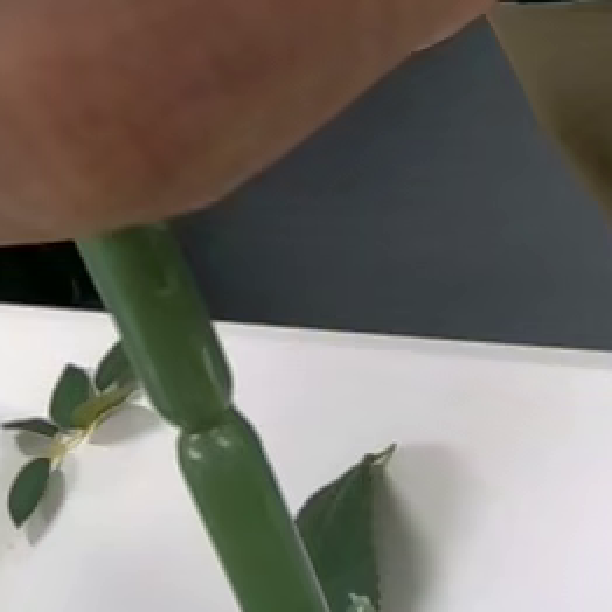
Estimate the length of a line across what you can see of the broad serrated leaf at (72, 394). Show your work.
Physical span ≈ 3.7 cm
Opposite edges: (59, 423), (83, 370)
Span in pixels = √((83 - 59)² + (423 - 370)²) = 58 px
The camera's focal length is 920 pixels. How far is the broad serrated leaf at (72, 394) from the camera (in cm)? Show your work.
Distance = focal length × physical span / span in pixels = 920 × 3.7 / 58 = 58.7 cm
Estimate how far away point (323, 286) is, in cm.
159.3
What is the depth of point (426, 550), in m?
0.430
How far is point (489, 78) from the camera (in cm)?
174.1
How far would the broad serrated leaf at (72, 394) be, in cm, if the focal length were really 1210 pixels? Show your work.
Distance = focal length × physical span / span in pixels = 1210 × 3.7 / 58 = 77.2 cm
